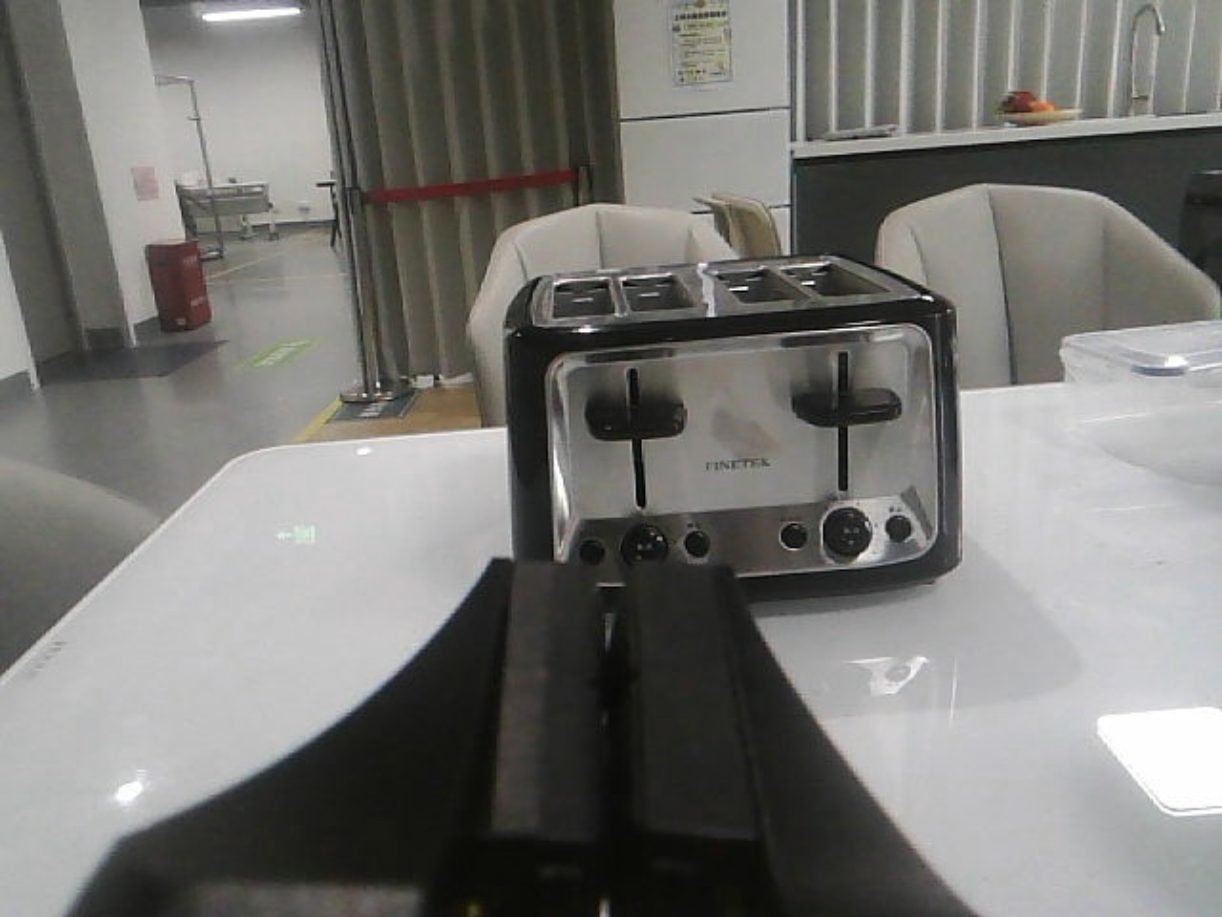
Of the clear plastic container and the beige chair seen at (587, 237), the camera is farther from the beige chair.
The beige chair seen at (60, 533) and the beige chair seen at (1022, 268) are 129.2cm apart.
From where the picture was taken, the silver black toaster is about 51.4cm away.
